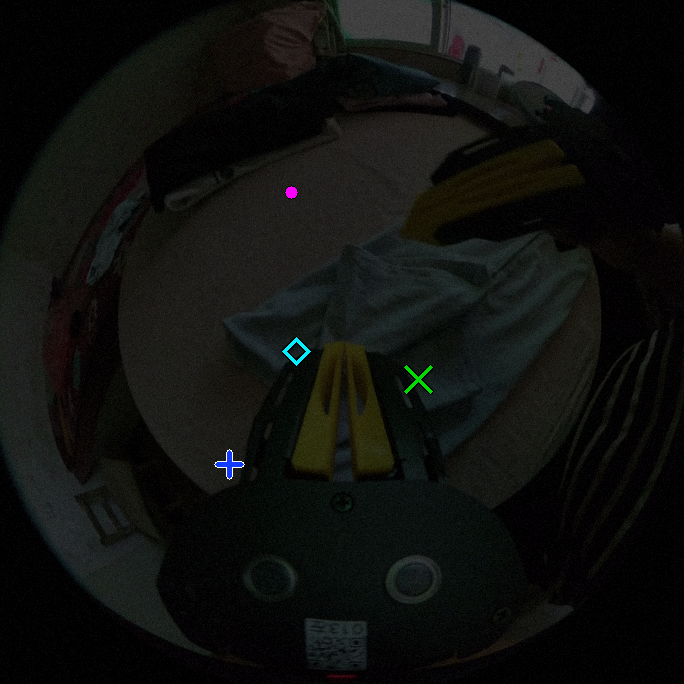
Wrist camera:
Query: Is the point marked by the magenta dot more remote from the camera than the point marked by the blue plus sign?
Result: yes
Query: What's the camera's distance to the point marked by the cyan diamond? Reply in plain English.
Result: 187 millimeters from the camera.
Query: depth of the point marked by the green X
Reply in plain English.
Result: Estimated at 167 millimeters.
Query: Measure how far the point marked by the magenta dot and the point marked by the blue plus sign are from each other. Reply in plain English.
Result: Close to 347 millimeters.
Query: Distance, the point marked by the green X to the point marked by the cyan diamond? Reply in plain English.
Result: Straight line: 115 millimeters.
